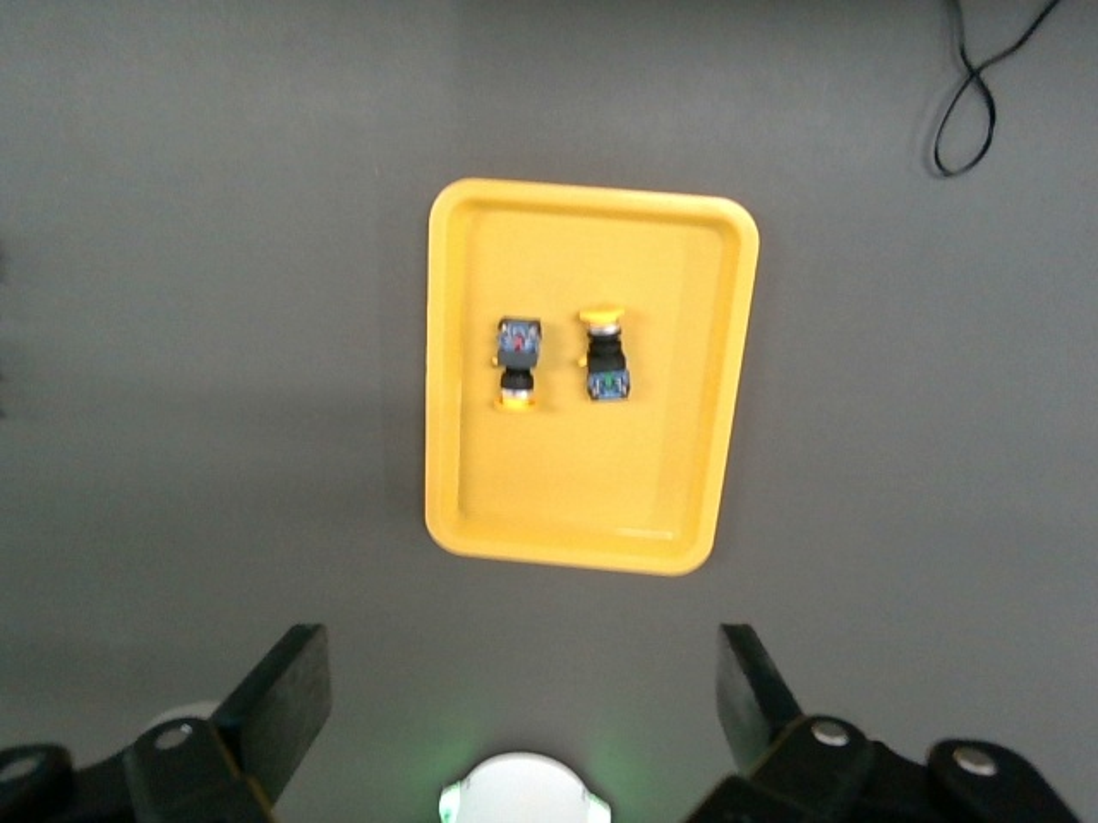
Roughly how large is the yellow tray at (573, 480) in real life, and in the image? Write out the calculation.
True size ≈ 33.4 cm
Edges: (567, 563), (597, 188)
Apparent size = √((597 − 567)² + (563 − 188)²) = 376 px
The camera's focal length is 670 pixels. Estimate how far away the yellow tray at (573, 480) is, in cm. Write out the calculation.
Distance from the camera = focal length × true size / apparent size = 670 × 33.4 / 376 = 59.5 cm
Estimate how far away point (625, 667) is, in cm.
68.1
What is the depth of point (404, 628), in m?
0.685
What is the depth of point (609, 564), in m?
0.623
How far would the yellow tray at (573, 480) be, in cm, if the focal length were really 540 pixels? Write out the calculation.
Distance from the camera = focal length × true size / apparent size = 540 × 33.4 / 376 = 48.0 cm
